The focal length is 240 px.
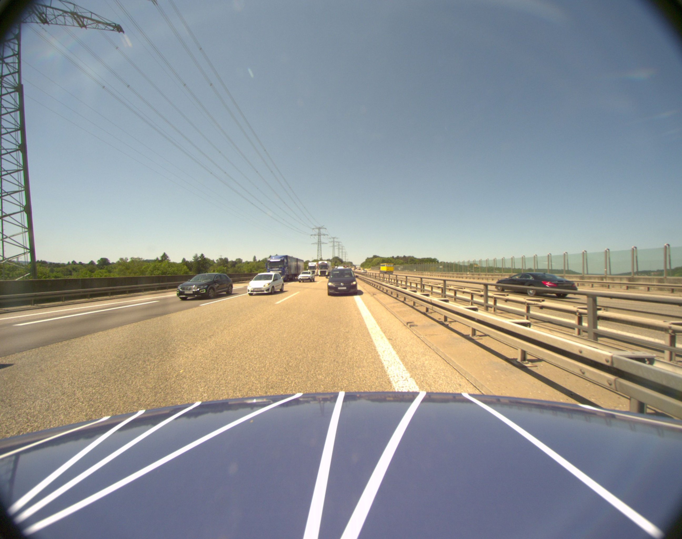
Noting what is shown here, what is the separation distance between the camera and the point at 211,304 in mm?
12553

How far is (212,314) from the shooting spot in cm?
971

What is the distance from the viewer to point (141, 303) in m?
14.2

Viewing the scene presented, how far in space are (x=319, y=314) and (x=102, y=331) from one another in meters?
6.60

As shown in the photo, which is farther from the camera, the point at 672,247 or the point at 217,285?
the point at 672,247

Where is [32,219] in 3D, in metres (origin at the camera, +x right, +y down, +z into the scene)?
(-39.25, -6.63, 30.30)

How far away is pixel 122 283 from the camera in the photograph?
18.0 meters

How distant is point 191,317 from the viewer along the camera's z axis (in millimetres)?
9134

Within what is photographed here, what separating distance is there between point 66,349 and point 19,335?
137 inches

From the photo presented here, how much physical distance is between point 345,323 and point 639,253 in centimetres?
2703

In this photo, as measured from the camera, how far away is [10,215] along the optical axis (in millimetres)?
27821

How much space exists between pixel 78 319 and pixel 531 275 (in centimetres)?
4035

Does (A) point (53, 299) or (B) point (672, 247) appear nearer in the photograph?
(A) point (53, 299)

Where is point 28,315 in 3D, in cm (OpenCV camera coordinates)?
(-1413, 195, 1079)

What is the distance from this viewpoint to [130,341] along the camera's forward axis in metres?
6.08

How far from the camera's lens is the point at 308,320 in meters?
8.00

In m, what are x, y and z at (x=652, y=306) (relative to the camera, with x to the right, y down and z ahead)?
(14.72, 1.62, 11.36)

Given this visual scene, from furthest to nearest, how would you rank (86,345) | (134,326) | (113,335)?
1. (134,326)
2. (113,335)
3. (86,345)

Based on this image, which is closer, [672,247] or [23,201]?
[672,247]

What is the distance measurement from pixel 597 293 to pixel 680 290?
14.2 meters

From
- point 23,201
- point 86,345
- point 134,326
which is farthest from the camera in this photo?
point 23,201

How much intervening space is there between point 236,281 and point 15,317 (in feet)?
88.4

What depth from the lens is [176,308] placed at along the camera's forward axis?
1141cm
